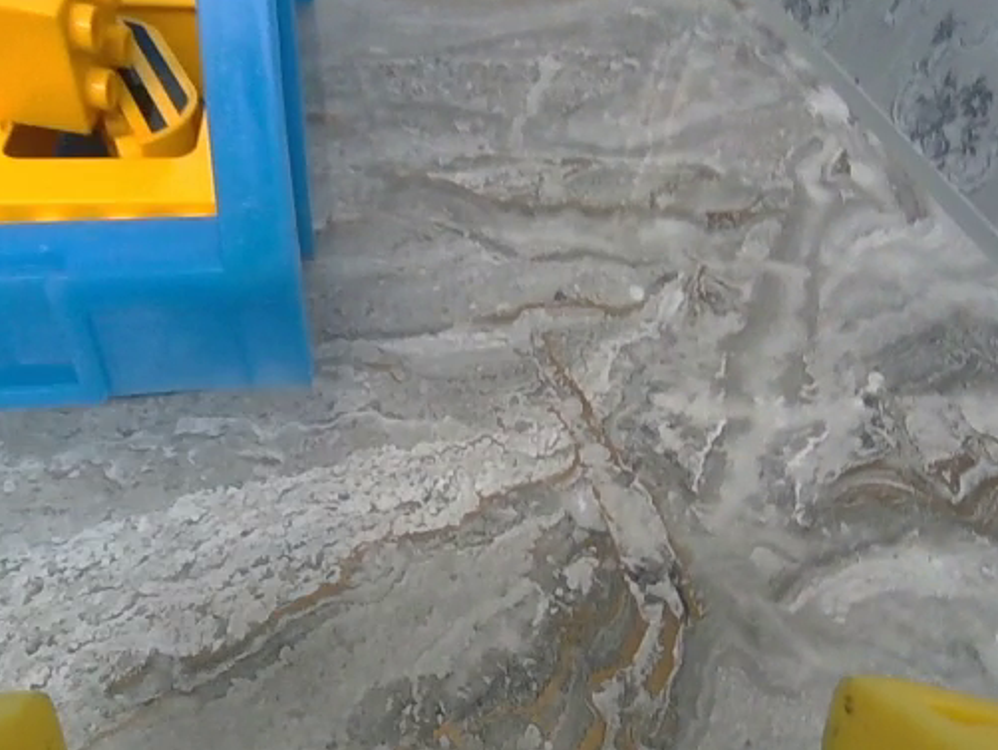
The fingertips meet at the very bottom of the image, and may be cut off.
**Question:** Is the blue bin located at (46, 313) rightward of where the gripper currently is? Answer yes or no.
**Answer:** No.

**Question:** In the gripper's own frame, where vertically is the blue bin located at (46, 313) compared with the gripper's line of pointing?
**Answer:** 3.2 cm up.

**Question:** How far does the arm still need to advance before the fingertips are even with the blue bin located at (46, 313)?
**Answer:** About 6.2 cm.

